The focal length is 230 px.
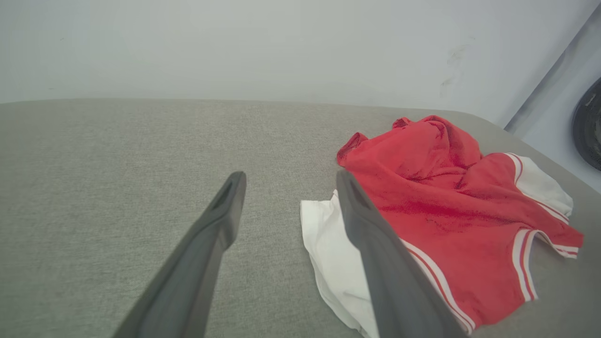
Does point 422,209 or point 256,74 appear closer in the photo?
point 422,209

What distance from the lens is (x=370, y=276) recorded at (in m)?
0.069

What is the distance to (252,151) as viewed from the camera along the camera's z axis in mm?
291

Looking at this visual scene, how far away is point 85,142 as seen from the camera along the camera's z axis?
259 mm

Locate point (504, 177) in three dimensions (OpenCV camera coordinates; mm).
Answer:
(269, 20, 292)

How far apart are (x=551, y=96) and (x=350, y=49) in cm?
95.1

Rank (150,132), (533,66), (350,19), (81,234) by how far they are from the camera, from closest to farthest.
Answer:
(81,234), (150,132), (350,19), (533,66)

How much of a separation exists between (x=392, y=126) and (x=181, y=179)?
13.81 inches

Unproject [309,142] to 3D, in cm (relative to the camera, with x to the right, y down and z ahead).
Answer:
(1.4, -2.9, 32.9)

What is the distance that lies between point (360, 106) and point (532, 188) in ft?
1.016

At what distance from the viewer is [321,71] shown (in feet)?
2.068

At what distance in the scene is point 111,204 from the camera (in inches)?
7.88

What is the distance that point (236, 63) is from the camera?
56.0 cm

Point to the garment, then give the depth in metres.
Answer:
(446, 201), 0.244 metres

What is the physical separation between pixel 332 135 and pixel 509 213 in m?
0.238

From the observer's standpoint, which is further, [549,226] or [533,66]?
[533,66]

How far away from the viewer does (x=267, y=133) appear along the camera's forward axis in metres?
0.331

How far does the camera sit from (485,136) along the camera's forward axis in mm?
484
